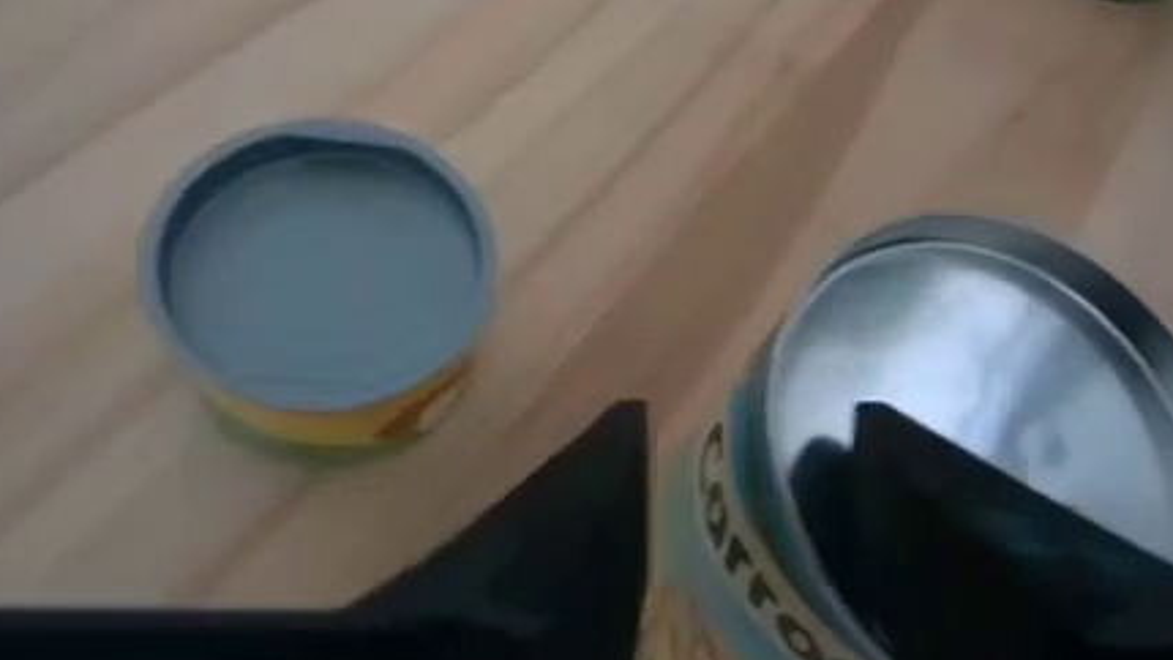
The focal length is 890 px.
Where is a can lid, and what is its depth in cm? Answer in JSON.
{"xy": [317, 255], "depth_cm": 16.8}
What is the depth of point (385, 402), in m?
0.159
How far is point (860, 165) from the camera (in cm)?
24.7
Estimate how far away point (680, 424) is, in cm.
20.1
